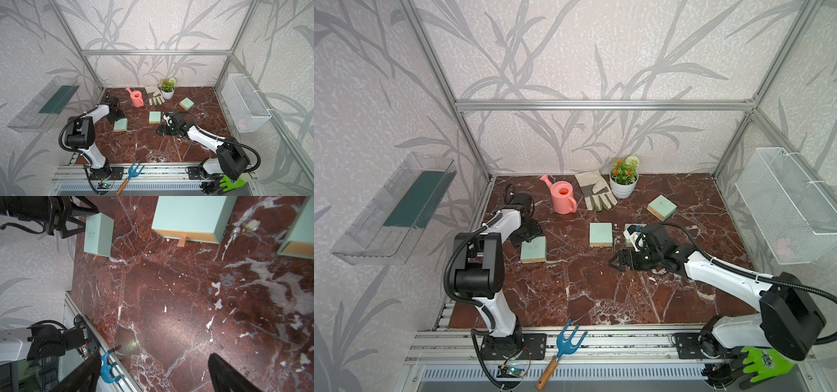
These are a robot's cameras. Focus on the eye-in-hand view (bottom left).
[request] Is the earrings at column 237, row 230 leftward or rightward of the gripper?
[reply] right
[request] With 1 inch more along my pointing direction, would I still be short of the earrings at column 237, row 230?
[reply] Yes.
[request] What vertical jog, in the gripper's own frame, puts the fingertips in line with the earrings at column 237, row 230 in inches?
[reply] 3.6 up
